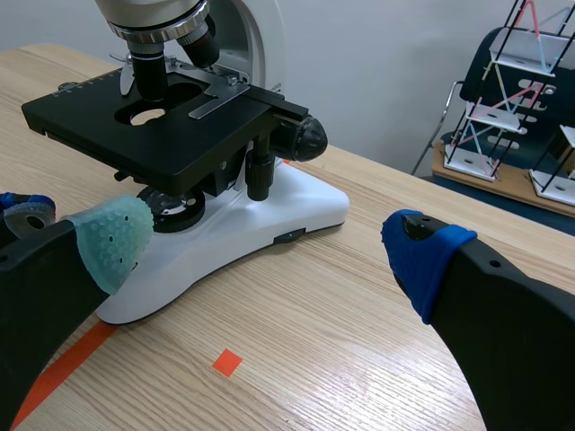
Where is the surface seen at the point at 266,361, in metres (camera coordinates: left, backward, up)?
(0.025, -0.320, -0.135)

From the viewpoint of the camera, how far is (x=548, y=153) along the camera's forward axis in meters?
1.130

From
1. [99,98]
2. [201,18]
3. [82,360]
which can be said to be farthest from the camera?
[82,360]

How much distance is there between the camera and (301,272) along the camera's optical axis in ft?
1.302

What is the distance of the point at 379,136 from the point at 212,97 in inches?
52.62

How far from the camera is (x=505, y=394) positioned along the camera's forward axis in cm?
7.6

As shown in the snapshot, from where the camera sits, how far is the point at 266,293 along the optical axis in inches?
14.66

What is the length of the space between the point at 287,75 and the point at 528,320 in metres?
1.527

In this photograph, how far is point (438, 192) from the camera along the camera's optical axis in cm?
53.4

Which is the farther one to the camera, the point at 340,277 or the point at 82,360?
the point at 340,277

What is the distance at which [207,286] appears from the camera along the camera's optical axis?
0.368 meters

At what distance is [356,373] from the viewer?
0.320 m

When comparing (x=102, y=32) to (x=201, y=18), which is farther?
(x=102, y=32)

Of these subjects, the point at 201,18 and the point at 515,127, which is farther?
the point at 515,127

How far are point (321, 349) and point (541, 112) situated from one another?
1152 mm

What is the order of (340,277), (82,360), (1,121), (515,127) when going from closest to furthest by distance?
1. (82,360)
2. (340,277)
3. (1,121)
4. (515,127)

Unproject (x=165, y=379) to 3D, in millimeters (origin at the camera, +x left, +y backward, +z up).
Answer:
(109, -298, -142)

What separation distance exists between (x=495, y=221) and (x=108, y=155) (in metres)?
0.495

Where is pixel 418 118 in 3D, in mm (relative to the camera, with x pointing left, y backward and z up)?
(-505, -1416, 383)

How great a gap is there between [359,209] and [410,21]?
1022mm

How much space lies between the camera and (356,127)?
60.05 inches

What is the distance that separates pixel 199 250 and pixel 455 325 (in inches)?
10.92

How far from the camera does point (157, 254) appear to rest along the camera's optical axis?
31.4 cm
